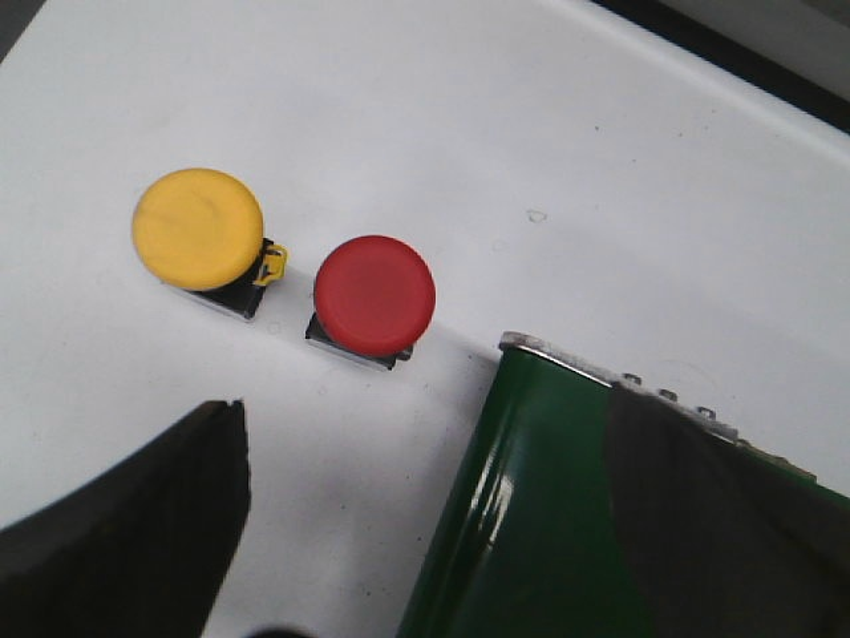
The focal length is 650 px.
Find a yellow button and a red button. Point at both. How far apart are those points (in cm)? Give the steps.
Yellow button: pixel (199, 218), depth ~ 20.0 cm
Red button: pixel (376, 293), depth ~ 20.4 cm
Offset in the image plane ~ 5.8 cm
Depth offset = 20.4 - 20.0 = 0.4 cm
Total distance = sqrt(offset in the image plane**2 + depth offset**2) = sqrt(5.8**2 + 0.4**2) = 5.8 cm
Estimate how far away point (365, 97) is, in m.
0.299
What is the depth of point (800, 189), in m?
0.330
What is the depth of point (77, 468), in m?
0.246
